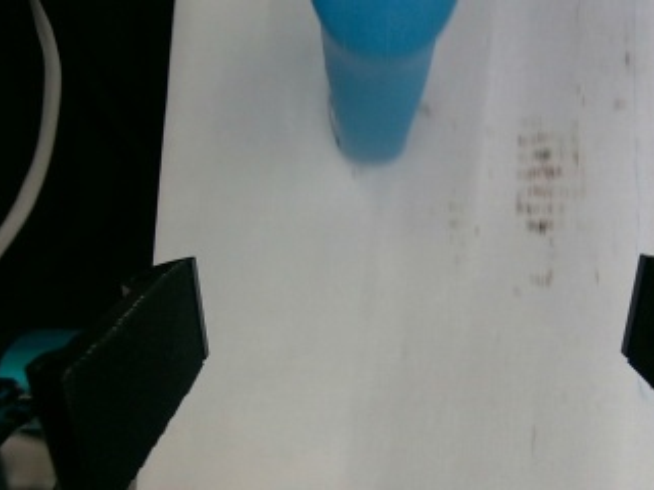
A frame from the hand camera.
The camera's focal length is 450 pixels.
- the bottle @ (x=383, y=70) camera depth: 14 cm.
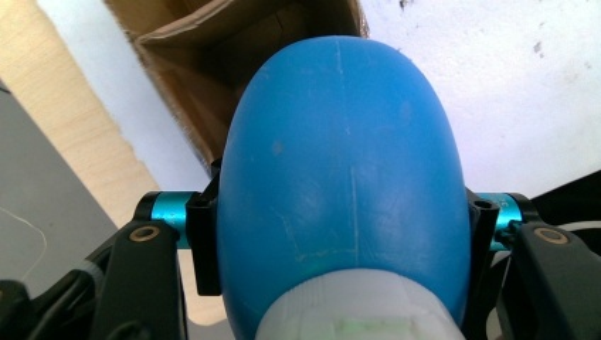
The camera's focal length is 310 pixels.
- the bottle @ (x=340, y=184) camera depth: 7 cm.
